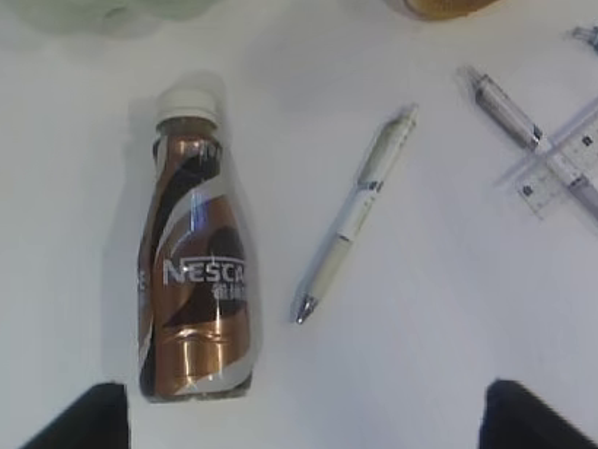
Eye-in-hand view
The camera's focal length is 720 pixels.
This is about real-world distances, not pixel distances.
Measured point to point, the point at (x=393, y=184) and the point at (x=263, y=83) are 9.9 centimetres apart.
Relative to the camera, the point at (x=393, y=184) sits at a depth of 43.1 centimetres.
distance from the point at (x=220, y=31) to the point at (x=296, y=201) is roughly 11.4 centimetres
A string stretched from the point at (x=54, y=149) to the point at (x=395, y=353) would measure 22.8 centimetres.
Relative to the camera, the point at (x=263, y=83) sits at a depth of 43.3 centimetres.
